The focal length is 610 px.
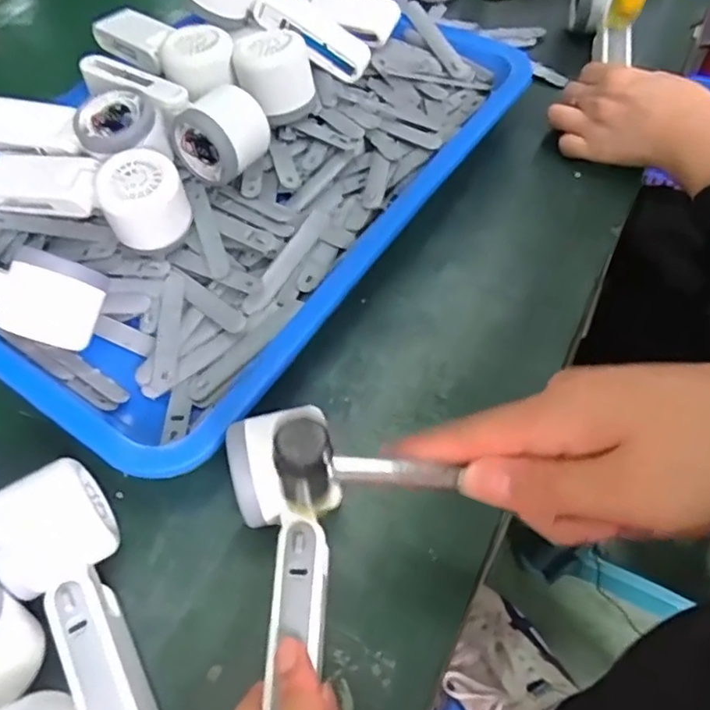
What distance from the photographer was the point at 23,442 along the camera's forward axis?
38.7 centimetres

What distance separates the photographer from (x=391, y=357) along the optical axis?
1.353ft

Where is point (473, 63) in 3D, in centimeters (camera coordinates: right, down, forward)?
(10.5, -26.0, 55.4)

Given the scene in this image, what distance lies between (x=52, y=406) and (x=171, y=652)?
6.15 inches

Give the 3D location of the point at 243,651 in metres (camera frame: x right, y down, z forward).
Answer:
(-0.059, 0.155, 0.317)

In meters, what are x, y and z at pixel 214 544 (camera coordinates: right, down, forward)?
(-0.079, 0.107, 0.342)

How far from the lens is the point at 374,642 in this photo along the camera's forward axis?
315 millimetres

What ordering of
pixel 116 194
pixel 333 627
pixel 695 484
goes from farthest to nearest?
pixel 116 194
pixel 333 627
pixel 695 484

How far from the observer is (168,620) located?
0.320 meters

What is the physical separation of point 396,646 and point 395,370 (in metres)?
0.167

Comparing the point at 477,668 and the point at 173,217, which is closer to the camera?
the point at 173,217

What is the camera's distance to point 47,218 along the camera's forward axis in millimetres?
457

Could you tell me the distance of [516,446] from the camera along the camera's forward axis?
241 millimetres

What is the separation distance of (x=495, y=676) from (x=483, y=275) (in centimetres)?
34.3

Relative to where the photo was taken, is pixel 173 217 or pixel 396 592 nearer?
pixel 396 592

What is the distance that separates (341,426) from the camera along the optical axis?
0.382 metres

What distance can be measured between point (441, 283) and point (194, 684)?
29.8 centimetres

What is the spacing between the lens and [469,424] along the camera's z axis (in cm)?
25.2

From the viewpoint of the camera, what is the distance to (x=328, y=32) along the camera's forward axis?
0.528 m

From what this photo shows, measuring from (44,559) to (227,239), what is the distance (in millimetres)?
244

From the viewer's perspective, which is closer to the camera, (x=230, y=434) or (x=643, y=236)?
(x=230, y=434)

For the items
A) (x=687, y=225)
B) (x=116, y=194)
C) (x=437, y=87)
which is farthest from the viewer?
(x=437, y=87)

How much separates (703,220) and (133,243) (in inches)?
16.11
